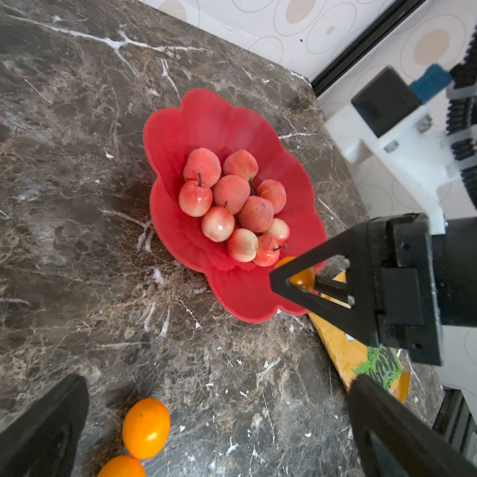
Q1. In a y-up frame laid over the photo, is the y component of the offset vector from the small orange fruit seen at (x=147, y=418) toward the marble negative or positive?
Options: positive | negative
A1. positive

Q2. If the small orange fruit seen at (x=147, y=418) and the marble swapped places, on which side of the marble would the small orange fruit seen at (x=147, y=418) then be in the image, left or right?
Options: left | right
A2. left

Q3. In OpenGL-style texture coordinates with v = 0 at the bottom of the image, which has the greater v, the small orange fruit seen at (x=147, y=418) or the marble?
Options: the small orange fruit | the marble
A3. the marble

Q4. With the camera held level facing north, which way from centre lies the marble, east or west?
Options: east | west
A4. west

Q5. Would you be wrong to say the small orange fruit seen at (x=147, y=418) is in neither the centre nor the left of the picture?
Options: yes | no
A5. yes

